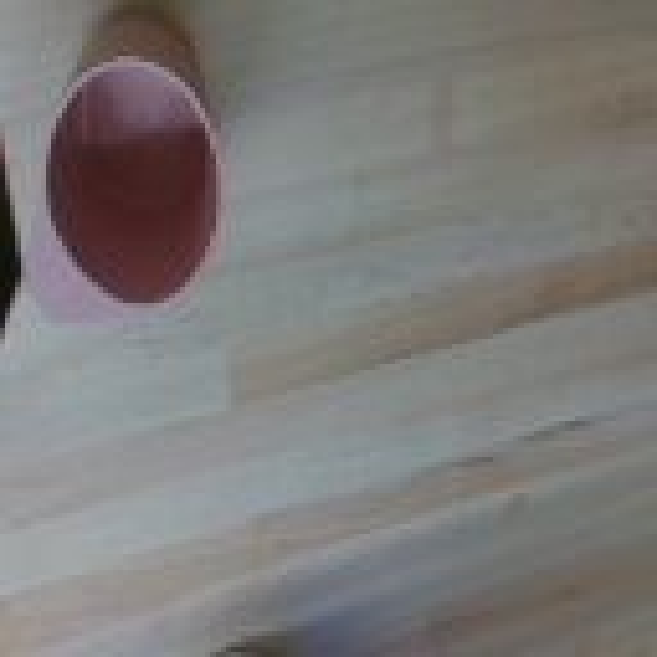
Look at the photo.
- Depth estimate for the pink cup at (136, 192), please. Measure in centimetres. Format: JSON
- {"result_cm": 38.8}
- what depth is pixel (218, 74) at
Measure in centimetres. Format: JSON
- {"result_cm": 37.7}
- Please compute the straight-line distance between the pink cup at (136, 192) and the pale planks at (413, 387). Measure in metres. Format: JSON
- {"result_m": 0.221}
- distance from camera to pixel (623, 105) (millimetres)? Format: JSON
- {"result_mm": 439}
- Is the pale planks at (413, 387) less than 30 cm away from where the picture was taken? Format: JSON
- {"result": false}
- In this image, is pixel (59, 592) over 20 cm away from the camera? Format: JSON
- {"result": true}
